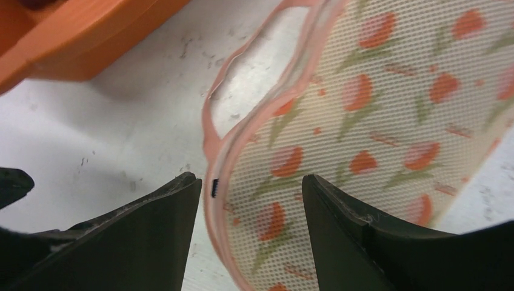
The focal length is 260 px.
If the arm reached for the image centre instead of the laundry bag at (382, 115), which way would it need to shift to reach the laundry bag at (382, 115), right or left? Right.
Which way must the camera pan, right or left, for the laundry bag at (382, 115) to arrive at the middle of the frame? Right.
